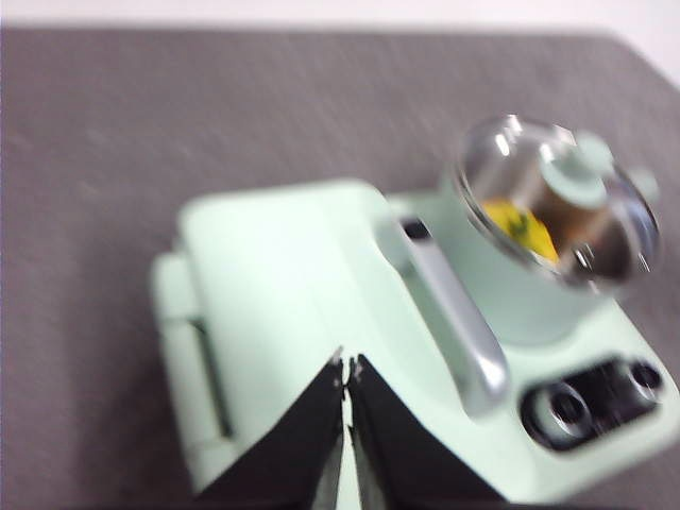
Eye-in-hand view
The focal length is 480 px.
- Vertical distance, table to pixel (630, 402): 2.5 inches
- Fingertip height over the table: 9.4 inches
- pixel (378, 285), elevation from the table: 3.5 inches
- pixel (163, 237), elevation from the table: 0.0 inches
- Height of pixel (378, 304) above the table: 3.5 inches
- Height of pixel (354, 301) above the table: 3.5 inches
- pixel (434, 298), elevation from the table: 4.6 inches
